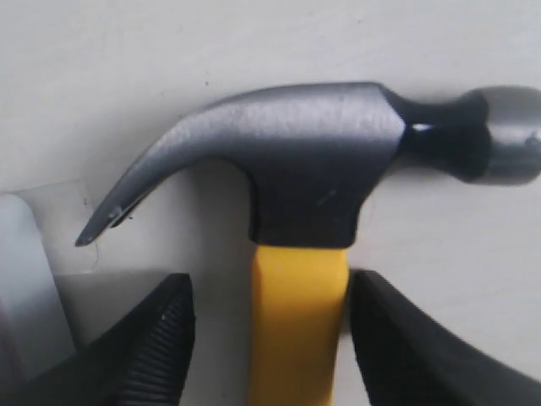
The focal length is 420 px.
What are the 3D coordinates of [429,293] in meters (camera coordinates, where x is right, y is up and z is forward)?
(0.048, -0.032, 0.126)

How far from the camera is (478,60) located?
110 millimetres

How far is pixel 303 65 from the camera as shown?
0.113 m

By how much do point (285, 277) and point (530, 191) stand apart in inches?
2.86

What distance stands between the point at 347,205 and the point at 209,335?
6.9 cm

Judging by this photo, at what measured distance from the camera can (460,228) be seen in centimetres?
12.1

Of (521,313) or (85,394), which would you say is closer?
(85,394)

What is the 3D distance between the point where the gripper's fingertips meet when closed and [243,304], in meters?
0.015

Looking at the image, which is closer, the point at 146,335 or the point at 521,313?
the point at 146,335

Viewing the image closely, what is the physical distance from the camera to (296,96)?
91mm

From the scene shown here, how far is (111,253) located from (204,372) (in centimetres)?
5.0

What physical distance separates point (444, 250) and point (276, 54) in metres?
0.074

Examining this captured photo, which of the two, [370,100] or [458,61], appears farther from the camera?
[458,61]

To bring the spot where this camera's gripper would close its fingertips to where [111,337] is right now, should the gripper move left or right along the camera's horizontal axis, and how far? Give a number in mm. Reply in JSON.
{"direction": "left", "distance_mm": 33}

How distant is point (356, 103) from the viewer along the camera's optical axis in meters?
0.090

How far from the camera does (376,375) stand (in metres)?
0.100

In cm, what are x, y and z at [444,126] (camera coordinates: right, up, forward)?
(3.8, 1.3, 9.2)

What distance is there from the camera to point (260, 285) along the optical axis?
0.343 feet

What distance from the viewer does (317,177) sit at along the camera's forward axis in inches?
3.71

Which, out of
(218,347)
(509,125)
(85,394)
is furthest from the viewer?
(218,347)

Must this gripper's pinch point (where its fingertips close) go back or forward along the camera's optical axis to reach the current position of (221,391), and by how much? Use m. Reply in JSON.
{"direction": "forward", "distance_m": 0.019}

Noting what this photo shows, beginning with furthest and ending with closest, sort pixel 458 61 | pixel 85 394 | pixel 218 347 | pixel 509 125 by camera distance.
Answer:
pixel 218 347
pixel 458 61
pixel 509 125
pixel 85 394

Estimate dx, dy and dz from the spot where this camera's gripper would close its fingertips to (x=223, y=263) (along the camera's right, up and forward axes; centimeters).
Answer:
(-1.6, 1.0, 0.8)

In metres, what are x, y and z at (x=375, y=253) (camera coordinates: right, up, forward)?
(0.032, -0.020, 0.124)

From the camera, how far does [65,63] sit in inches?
4.64
